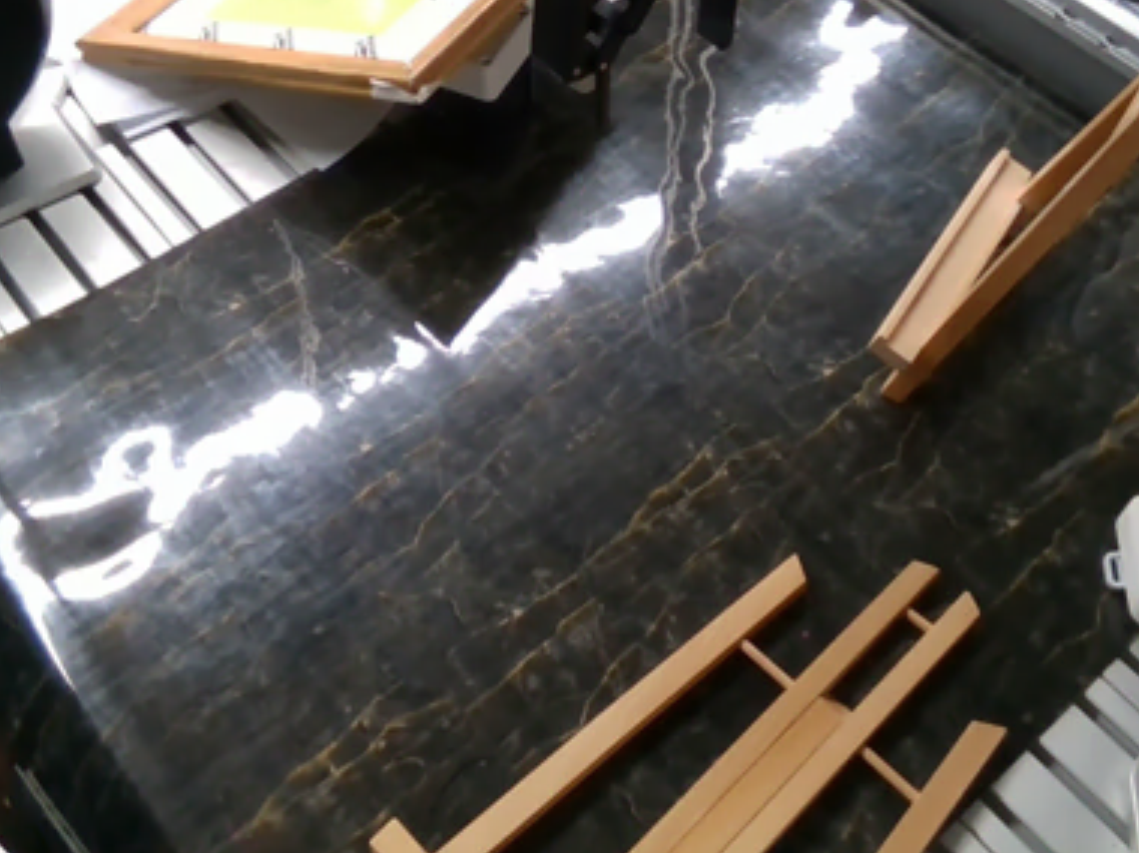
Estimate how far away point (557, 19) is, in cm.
66.0
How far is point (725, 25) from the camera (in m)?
0.75
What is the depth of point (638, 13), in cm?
67.6
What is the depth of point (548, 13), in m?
0.66
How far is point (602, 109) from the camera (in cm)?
71.7
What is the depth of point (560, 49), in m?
0.68
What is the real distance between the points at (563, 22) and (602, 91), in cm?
5.8
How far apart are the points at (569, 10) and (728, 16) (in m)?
0.13
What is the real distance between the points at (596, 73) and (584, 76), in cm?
0.7
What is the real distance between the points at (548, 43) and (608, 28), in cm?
3.0
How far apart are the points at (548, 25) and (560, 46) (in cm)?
1.2
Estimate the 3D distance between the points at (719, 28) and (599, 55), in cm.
10.0
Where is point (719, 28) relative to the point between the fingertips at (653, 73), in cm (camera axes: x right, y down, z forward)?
3.6, -2.5, 0.5
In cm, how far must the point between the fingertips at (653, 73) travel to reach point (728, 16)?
5.0
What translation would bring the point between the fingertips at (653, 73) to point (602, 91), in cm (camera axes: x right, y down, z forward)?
-2.7, 1.8, -4.2
